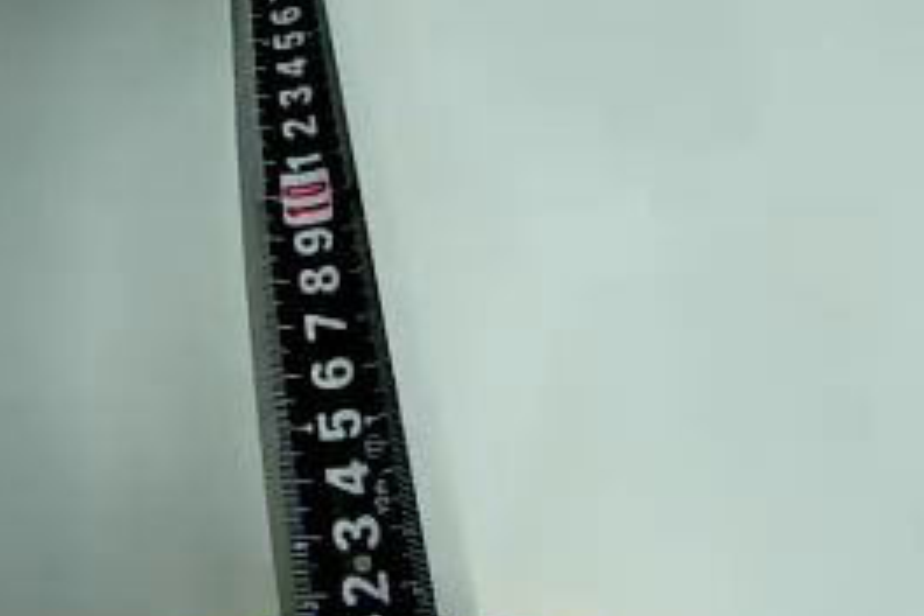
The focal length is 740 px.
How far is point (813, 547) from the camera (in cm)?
12.4
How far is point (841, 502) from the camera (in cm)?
12.8
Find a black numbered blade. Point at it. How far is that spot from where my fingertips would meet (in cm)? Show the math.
Where the fingertips would meet: pixel (403, 602), depth ≈ 12.5 cm
Black numbered blade: pixel (362, 600), depth ≈ 11.3 cm
Forward = object depth - fingertip depth = 11.3 - 12.5 = -1.2 cm
Right of the fingertips ≈ -0.7 cm
Down from the fingertips ≈ -0.7 cm
Distance = √(forward² + right² + down²) = √((-1.2)² + (-0.7)² + (-0.7)²) = 1.6 cm
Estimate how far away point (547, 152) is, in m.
0.17
